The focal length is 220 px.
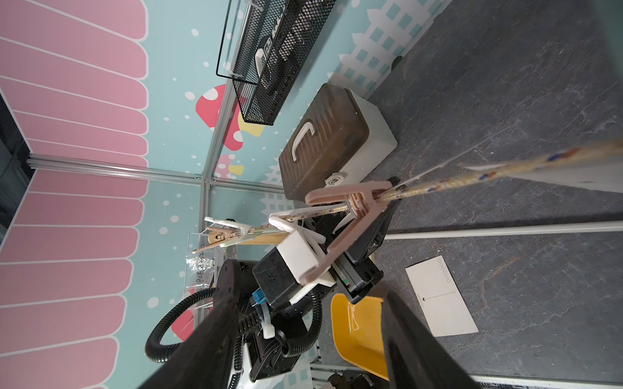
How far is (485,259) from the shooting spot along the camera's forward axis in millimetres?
426

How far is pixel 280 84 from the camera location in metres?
0.484

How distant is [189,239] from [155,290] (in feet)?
0.587

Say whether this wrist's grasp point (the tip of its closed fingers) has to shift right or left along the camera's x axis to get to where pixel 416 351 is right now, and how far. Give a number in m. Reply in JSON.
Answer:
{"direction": "right", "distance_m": 0.034}

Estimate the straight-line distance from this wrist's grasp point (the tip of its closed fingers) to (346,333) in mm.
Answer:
707

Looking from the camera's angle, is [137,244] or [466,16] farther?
[137,244]

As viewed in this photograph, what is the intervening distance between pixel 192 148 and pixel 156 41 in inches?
14.52

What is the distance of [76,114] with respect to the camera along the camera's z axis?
2.119 ft

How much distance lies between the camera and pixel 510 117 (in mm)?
414

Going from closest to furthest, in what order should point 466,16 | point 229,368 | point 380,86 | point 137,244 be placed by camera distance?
1. point 229,368
2. point 466,16
3. point 380,86
4. point 137,244

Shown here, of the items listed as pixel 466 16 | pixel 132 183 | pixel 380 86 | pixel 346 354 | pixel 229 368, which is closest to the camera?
pixel 229 368

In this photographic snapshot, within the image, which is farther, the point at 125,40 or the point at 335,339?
the point at 335,339

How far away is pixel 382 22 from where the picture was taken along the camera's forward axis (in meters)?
0.592

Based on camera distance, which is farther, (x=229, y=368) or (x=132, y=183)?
(x=132, y=183)

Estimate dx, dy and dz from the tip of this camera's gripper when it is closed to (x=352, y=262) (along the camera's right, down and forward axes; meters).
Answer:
(0.043, 0.015, 0.111)

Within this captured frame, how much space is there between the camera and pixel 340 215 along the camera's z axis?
22.1cm

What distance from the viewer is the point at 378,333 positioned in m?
0.607

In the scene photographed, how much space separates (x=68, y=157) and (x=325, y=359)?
1.128 m

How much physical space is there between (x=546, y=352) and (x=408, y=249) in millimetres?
264

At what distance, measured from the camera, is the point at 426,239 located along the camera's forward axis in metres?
0.526

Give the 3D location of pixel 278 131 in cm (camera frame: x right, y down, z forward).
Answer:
(-10.9, -20.9, 84.8)

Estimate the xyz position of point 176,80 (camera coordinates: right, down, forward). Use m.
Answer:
(-0.369, -0.287, 0.619)

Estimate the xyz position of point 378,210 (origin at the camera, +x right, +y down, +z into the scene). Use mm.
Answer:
(63, 18, 190)

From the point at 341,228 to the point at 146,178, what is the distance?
942 mm

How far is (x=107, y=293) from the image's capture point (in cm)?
66.1

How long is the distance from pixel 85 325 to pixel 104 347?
0.079 m

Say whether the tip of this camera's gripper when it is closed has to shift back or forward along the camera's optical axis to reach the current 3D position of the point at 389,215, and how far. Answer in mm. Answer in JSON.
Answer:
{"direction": "forward", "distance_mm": 133}
